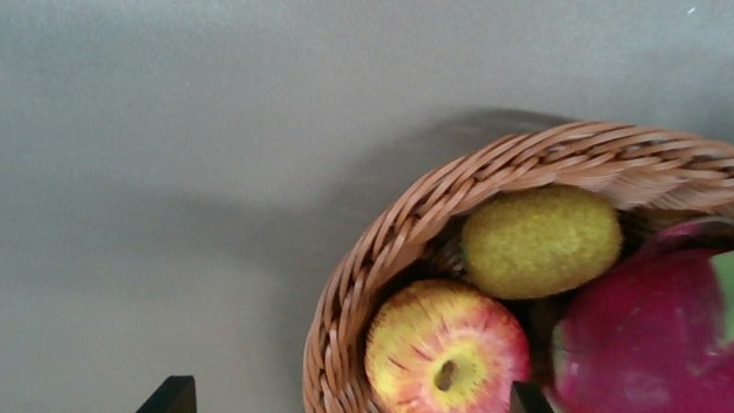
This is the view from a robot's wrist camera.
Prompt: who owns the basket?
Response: Can't tell from the photo

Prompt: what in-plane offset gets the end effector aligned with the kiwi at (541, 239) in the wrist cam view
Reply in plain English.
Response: I'd say 7.1 cm to the right and 4.6 cm up.

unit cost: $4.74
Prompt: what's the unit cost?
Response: $4.74

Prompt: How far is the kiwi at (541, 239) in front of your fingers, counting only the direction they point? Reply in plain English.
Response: 5.1 cm.

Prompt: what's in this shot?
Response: A wicker basket holding a red and yellow apple, a fuzzy kiwi and a large magenta fruit, sitting on a plain grey surface.

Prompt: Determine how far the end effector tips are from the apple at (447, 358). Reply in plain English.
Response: I'd put it at 6.8 cm.

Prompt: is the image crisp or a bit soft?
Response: A bit soft and grainy

